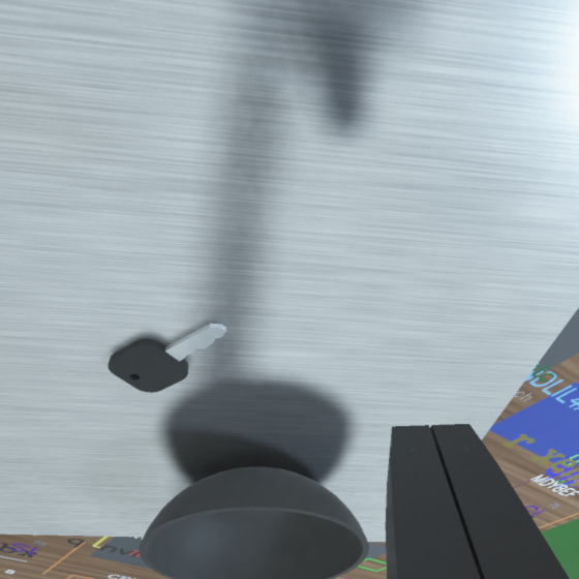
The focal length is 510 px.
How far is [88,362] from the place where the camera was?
199 millimetres

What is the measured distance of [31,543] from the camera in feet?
1.061

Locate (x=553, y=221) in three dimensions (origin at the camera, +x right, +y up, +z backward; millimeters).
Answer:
(81, 21, -157)

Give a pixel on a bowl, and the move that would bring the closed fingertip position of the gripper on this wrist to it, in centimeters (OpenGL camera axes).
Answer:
[254, 530], offset (-4.8, -10.6, -19.2)

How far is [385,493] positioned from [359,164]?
0.209m

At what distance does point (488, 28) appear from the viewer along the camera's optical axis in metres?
0.118

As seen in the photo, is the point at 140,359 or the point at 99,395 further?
the point at 99,395

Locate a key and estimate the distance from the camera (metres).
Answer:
(160, 360), 0.195 metres

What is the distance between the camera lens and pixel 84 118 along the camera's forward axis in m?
0.131

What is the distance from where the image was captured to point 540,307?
0.603ft

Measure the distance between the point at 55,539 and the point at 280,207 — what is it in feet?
0.933

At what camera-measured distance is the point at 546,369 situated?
0.689ft

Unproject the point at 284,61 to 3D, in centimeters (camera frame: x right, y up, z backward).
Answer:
(-0.1, 5.4, -12.2)

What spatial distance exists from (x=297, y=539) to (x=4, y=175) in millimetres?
245

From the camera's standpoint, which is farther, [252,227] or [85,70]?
[252,227]

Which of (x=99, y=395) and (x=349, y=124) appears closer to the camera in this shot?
(x=349, y=124)

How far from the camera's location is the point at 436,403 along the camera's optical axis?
22.5 cm

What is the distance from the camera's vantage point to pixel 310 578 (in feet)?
0.940

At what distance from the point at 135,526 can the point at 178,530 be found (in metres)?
0.049
